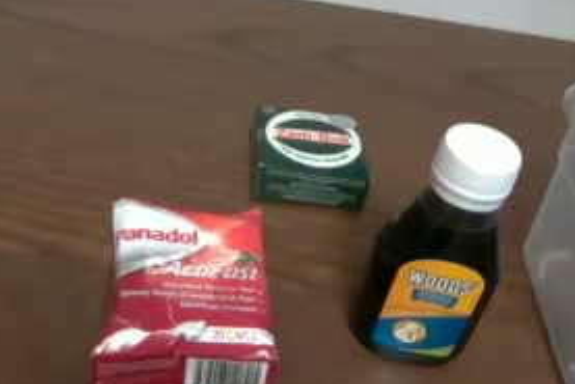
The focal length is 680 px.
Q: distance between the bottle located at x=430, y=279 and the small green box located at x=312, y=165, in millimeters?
114mm

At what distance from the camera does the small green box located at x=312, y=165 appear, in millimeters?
366mm

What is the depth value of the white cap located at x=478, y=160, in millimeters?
240mm

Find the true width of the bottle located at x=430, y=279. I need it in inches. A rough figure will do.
2in

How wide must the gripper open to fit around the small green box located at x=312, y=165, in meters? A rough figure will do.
0.06m

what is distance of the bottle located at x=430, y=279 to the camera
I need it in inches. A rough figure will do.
10in

